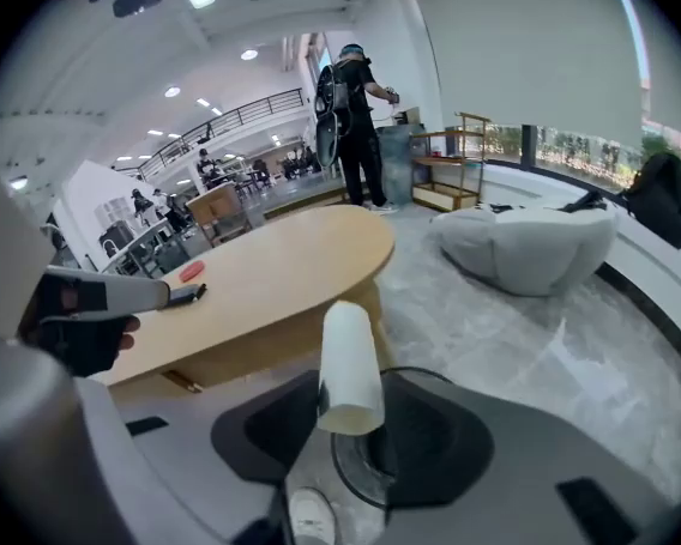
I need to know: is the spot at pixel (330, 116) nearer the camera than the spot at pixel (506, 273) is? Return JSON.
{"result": false}
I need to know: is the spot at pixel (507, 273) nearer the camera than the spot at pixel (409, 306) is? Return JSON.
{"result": true}
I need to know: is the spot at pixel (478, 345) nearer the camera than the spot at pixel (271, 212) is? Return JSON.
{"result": true}
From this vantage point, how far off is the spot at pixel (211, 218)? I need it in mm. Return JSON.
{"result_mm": 2101}
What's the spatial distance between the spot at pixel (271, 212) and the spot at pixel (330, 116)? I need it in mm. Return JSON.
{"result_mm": 1449}
